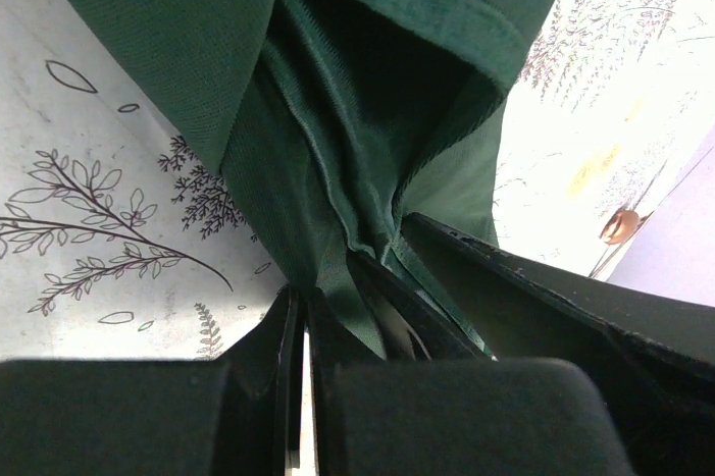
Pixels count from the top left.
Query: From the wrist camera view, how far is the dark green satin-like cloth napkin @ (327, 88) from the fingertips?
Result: approx 6.9 centimetres
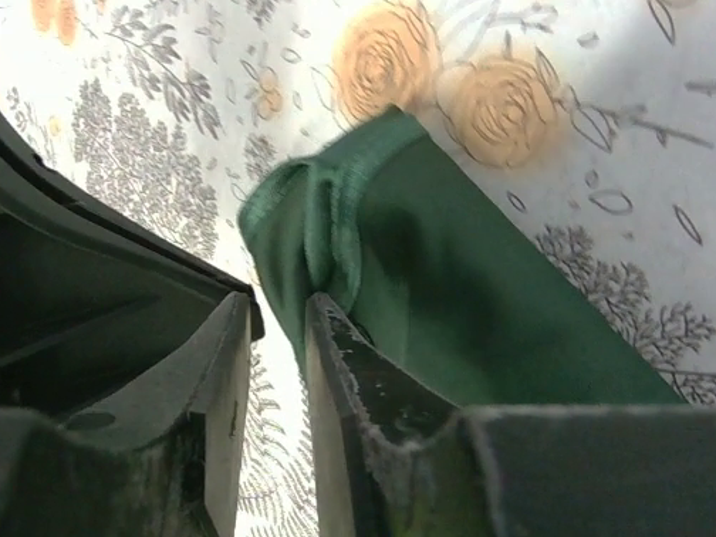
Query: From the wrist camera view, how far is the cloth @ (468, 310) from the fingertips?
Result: approx 4.5 centimetres
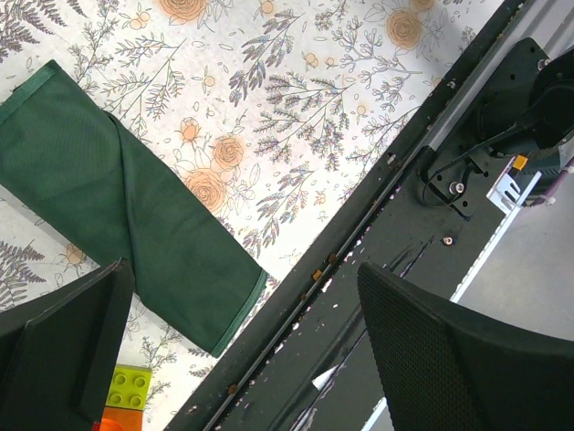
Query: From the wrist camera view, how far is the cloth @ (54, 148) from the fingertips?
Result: approx 21.4 centimetres
